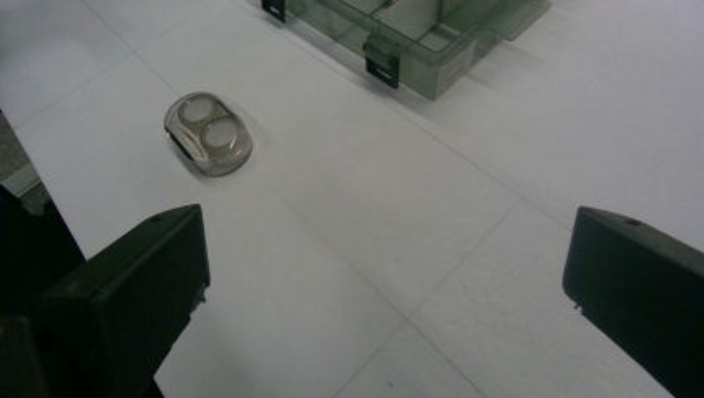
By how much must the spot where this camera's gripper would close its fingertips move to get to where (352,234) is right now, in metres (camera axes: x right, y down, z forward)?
(-0.008, 0.013, 0.087)

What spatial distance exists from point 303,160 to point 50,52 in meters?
0.266

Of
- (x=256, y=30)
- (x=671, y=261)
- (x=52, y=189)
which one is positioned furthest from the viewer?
(x=256, y=30)

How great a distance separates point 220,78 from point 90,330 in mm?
251

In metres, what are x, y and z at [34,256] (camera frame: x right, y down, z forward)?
(-0.194, 0.035, 0.219)

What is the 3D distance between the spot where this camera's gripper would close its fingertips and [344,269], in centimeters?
8.5

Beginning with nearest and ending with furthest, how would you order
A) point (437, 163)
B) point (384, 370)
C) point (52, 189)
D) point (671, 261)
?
point (671, 261)
point (384, 370)
point (437, 163)
point (52, 189)

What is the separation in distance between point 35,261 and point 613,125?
1.169 feet

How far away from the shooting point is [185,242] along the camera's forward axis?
0.260ft

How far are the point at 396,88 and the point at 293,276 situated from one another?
0.448 feet

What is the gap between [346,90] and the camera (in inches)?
9.83

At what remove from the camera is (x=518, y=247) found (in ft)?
0.607

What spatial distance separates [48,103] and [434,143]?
0.297 m

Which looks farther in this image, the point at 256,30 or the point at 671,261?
the point at 256,30

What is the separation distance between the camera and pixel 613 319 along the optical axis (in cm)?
7.8

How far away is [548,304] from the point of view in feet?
0.560

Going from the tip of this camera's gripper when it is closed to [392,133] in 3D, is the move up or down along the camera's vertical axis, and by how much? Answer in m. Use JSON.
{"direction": "up", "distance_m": 0.048}

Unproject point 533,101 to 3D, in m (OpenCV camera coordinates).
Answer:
(0.115, -0.061, 0.226)

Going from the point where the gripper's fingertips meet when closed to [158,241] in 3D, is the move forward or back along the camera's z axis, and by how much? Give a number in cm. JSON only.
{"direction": "back", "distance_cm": 4.2}

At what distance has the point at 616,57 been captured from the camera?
0.773ft

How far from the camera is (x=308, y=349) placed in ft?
0.571

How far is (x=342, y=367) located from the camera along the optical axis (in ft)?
0.552

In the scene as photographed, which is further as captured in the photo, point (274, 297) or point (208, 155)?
point (208, 155)

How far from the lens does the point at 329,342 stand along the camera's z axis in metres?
0.174

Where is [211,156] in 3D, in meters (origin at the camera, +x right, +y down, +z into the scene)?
(-0.083, -0.025, 0.215)

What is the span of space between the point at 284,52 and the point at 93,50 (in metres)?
0.172
